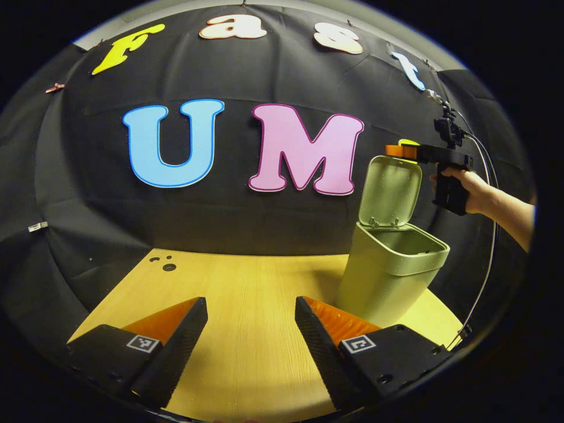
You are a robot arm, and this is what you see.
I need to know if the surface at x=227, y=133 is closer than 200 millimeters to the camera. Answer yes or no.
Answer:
No.
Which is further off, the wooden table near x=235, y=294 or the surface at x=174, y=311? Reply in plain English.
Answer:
Comparing the wooden table near x=235, y=294 with the surface at x=174, y=311, the object at greater depth is the wooden table near x=235, y=294.
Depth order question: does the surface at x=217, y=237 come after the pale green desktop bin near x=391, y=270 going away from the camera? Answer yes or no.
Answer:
Yes.
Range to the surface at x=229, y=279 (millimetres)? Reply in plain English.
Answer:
The surface at x=229, y=279 sits 553 millimeters from the camera.
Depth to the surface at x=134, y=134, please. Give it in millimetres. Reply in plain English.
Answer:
Relative to the camera, the surface at x=134, y=134 sits at a depth of 399 millimeters.
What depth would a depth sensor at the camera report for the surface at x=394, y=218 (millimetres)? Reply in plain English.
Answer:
From the viewpoint of this photo, the surface at x=394, y=218 is 479 millimeters away.
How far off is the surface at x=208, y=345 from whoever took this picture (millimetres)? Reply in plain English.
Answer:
The range from the camera to the surface at x=208, y=345 is 291 millimeters.
